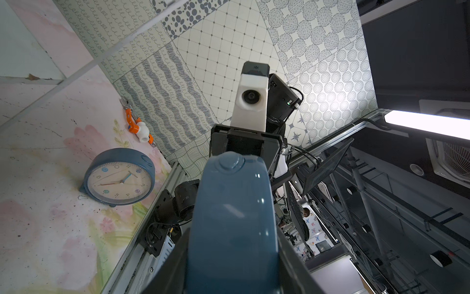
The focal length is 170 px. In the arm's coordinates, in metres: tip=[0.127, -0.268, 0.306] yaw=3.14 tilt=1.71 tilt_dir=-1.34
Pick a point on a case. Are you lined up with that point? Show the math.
Case: at (234, 224)
Where the gripper would land, going straight down: below the image
Error right in the image ≈ -0.016 m
Error up in the image ≈ -0.016 m (as if seen from straight overhead; perspective puts the point's pixel above the landing spot)
Image right, in the arm's axes = (cos(yaw), sin(yaw)) = (cos(3.14), sin(3.14)) = (-1.000, 0.002)
Image up, in the arm's axes = (-sin(yaw), cos(yaw)) = (-0.002, -1.000)
Move = error right * image right + error up * image up = -0.016 * (-1.000, 0.002) + (-0.016) * (-0.002, -1.000) = (0.016, 0.016) m
Goal = tip + move = (0.127, -0.268) + (0.016, 0.016) = (0.143, -0.252) m
Length of the move = sqrt(0.016^2 + 0.016^2) = 0.023 m
Lined up (within 0.02 m)? 0.023 >= 0.02, so no
